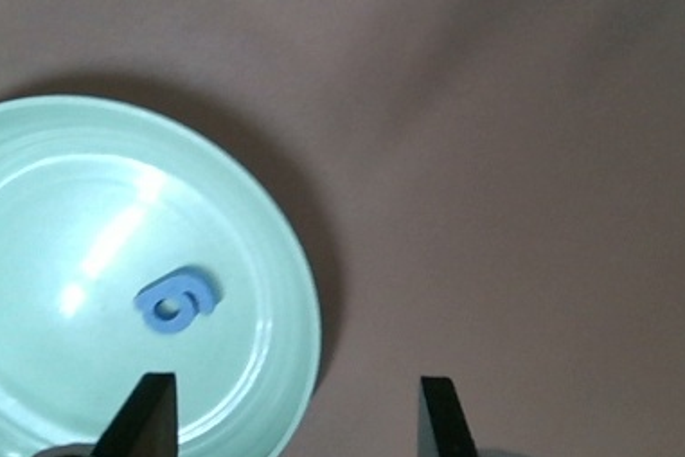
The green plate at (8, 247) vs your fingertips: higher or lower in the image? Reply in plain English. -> The green plate at (8, 247) is higher in the image.
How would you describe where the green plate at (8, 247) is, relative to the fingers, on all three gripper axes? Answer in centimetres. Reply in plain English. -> To get to the green plate: 14 cm left, 1 cm up and 15 cm forward.
